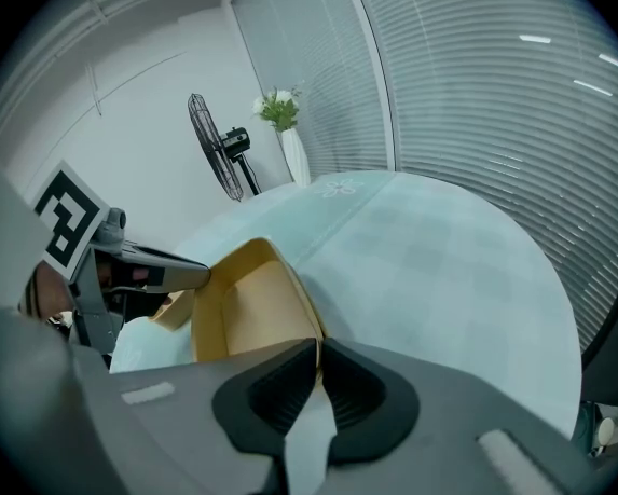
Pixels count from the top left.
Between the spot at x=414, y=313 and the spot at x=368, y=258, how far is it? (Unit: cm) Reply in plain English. About 10.6 cm apart.
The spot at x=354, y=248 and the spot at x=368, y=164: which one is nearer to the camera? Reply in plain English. The spot at x=354, y=248.
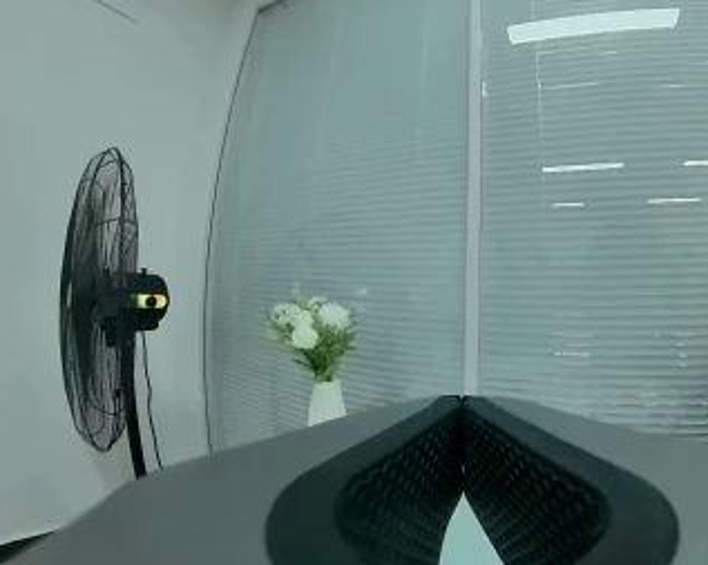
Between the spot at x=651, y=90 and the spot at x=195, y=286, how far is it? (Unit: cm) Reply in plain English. About 171.9 cm apart.
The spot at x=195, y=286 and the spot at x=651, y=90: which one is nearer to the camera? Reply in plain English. The spot at x=651, y=90.
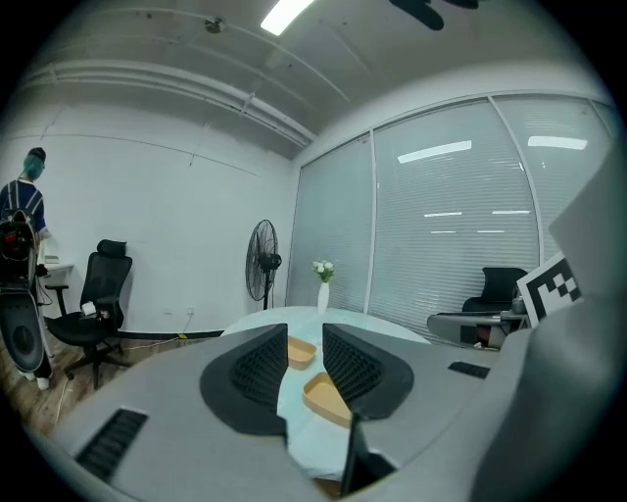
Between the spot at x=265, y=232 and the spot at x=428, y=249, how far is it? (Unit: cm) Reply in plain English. About 148.5 cm apart.
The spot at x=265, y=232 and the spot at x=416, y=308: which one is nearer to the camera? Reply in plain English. The spot at x=416, y=308.
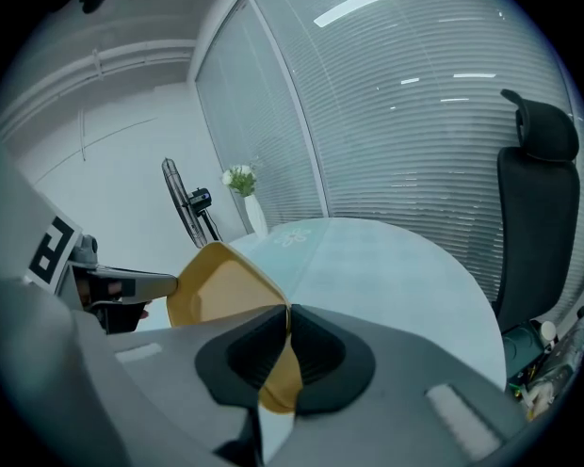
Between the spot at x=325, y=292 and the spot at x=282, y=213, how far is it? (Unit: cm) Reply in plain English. About 79.1 cm apart.
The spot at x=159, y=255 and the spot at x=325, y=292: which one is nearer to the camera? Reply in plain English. The spot at x=325, y=292.
